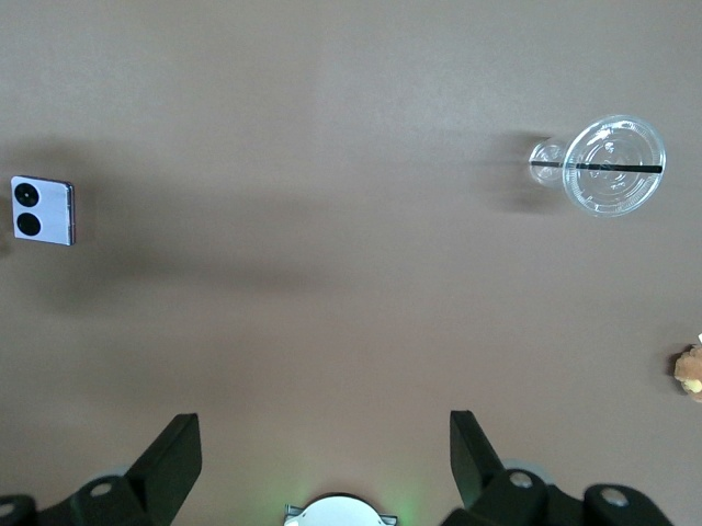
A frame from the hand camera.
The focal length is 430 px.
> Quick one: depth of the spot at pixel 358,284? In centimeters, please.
About 59.2 cm from the camera.
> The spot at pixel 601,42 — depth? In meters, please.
Estimated at 0.502 m.
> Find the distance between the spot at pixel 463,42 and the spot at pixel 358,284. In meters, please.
Somewhere around 0.332 m.
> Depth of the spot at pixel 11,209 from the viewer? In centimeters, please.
The camera is 57.7 cm from the spot at pixel 11,209.
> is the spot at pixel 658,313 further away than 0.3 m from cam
yes
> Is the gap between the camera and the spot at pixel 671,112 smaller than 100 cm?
yes
